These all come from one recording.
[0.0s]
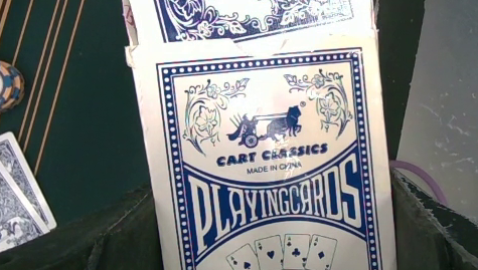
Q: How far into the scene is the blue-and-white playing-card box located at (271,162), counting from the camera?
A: Roughly 11.4 cm.
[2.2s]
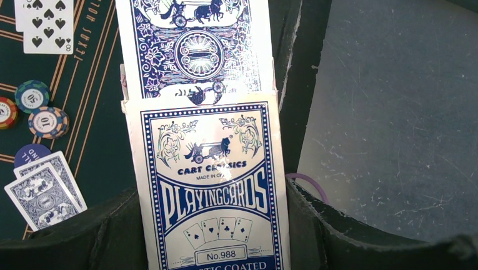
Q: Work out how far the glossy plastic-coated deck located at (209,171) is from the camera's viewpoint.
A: Roughly 11.3 cm.
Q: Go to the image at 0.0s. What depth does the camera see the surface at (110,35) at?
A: Roughly 39.5 cm.
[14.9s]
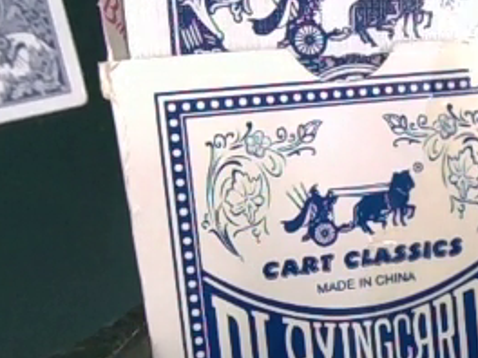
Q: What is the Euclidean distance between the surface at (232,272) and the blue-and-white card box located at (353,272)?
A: Roughly 1.7 cm.
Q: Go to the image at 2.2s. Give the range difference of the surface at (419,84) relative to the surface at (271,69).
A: Roughly 34.0 cm.
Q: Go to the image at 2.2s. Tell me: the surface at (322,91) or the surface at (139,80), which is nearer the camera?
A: The surface at (139,80).
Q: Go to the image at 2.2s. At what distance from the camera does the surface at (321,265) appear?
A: Roughly 7.4 cm.
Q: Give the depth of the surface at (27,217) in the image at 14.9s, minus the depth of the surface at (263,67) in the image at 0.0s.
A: 21.5 cm.
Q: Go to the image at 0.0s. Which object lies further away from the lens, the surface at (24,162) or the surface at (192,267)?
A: The surface at (24,162).
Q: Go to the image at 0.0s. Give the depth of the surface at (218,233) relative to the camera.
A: Roughly 11.6 cm.
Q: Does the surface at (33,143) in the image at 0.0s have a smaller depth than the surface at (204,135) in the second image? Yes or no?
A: No.
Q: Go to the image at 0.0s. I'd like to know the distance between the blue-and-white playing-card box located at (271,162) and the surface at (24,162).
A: Roughly 33.1 cm.
